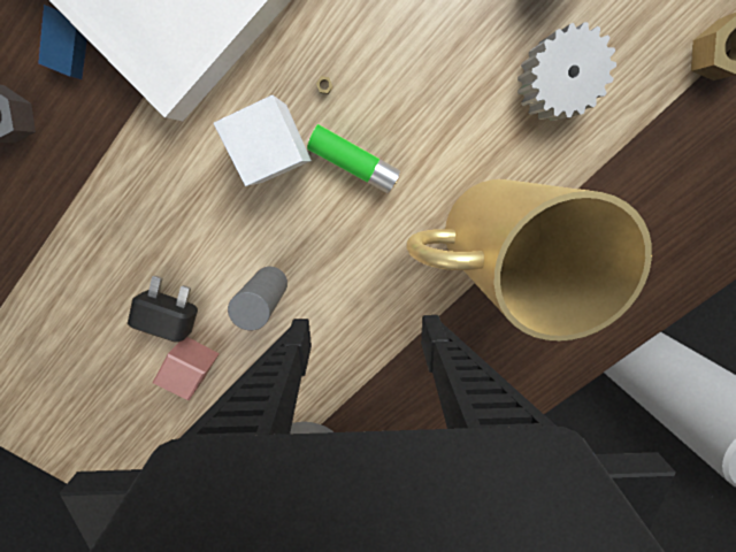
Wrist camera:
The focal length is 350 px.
In the tool frame, what's the up-or-down component of the offset to the block at (262, 140) from the tool axis?
73 mm up
How far is the block at (262, 140) beyond where the jaws currently end, along the gripper axis?
around 101 mm
if the hand moves 300 mm straight ahead, does it still fall short of the nut at (319, 85)
no
To point the jaws dead-on at the battery at (352, 159), how much should they move horizontally and vertically in the gripper's frame?
7 mm left, 61 mm up
Give me the side offset to the block at (262, 140), measured from the fingertips.
62 mm left
What's the left/right, up/down, in/out move that gets the jaws onto the block at (185, 368)?
139 mm left, 92 mm down, 95 mm forward
Depth of the battery at (352, 159) from the viewer?
around 239 mm
